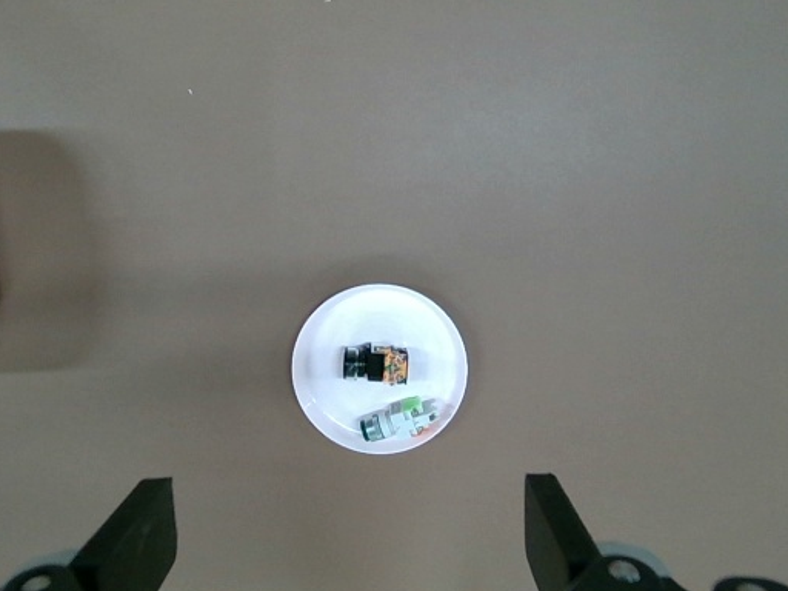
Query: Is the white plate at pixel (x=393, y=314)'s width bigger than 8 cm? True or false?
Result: true
